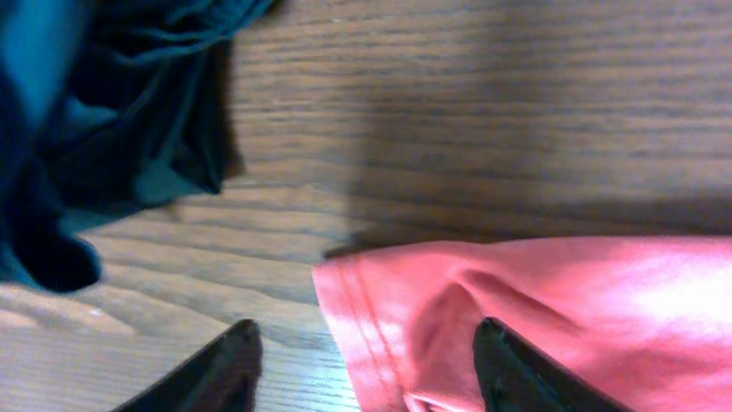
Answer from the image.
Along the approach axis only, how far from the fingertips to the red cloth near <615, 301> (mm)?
around 26 mm
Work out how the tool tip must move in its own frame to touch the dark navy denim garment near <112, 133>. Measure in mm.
85 mm to the left, then 40 mm up, then 50 mm forward
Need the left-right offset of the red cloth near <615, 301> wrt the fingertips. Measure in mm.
83 mm to the right
